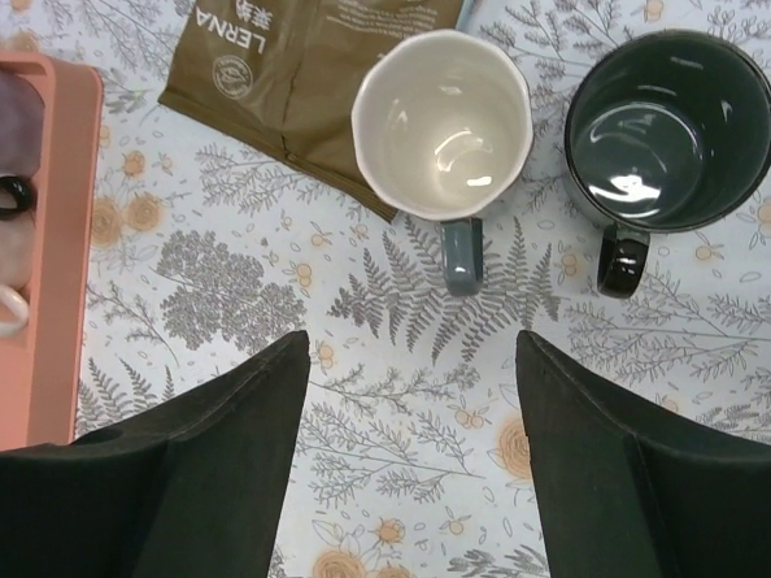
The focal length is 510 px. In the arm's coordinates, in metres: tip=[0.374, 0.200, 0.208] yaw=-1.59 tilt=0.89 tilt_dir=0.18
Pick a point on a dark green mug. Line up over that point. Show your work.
Dark green mug: pixel (673, 117)
Going straight down, the gripper lands at: (484, 302)
Offset right in the picture ≈ 0.112 m
Offset up in the picture ≈ 0.112 m
Picture right, in the arm's axes = (cos(yaw), sin(yaw)) = (cos(-1.59), sin(-1.59)) = (-0.019, -1.000)
Picture up, in the arm's axes = (-sin(yaw), cos(yaw)) = (1.000, -0.019)
Move = offset right × picture right + offset up × picture up = 0.112 × (-0.019, -1.000) + 0.112 × (1.000, -0.019) = (0.110, -0.114) m
Target = tip + move = (0.374, 0.200) + (0.110, -0.114) = (0.484, 0.086) m
Distance to move = √(0.110² + (-0.114)²) = 0.158 m
Lined up before moving (within 0.02 m)? 0.158 ≥ 0.02, so no
